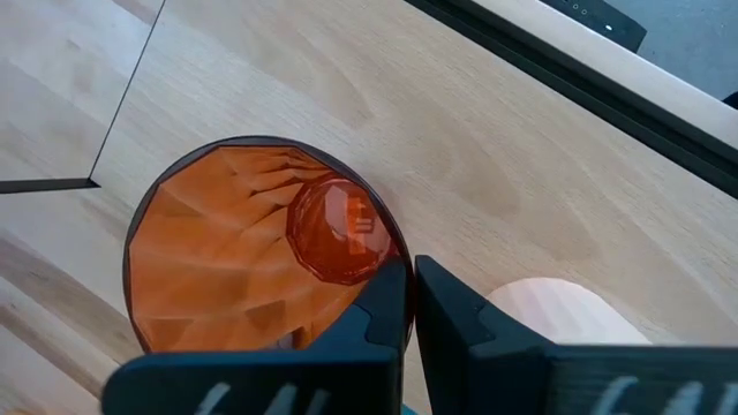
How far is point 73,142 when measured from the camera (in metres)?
0.309

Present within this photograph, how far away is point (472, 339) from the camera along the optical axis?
0.061 m

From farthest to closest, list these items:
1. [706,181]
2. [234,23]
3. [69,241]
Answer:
[69,241] > [234,23] > [706,181]

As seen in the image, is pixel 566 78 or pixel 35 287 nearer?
pixel 566 78

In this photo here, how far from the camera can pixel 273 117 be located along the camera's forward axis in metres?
0.223

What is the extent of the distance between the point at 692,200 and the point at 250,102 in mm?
247

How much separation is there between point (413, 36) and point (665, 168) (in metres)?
0.148

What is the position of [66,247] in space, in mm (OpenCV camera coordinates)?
(-271, 33, 322)

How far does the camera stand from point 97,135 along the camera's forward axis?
30.4cm

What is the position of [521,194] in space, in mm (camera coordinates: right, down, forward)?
(79, -8, 203)

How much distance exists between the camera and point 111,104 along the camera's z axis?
29.8 cm

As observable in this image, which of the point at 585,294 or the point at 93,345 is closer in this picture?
the point at 585,294

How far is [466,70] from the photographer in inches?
7.85

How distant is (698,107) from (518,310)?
0.138m

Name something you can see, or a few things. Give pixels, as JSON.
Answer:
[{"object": "cup", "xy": [260, 259]}]

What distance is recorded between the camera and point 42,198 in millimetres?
321

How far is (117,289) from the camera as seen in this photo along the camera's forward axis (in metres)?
0.316
